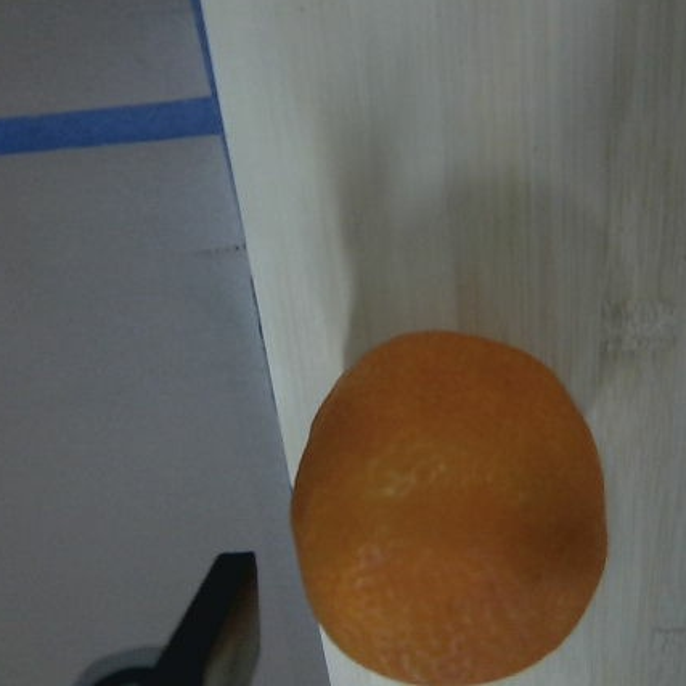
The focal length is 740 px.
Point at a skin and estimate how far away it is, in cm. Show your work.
Location: (481, 646)
Endpoints: (293, 508), (604, 508)
Size in the image = 604 − 293 = 311 px
Physical size ≈ 6.7 cm
Distance = focal length × physical size ÷ size in the image = 740 × 6.7 ÷ 311 = 15.9 cm
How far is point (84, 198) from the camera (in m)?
0.206
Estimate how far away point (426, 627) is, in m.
0.147
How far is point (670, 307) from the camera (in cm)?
19.1
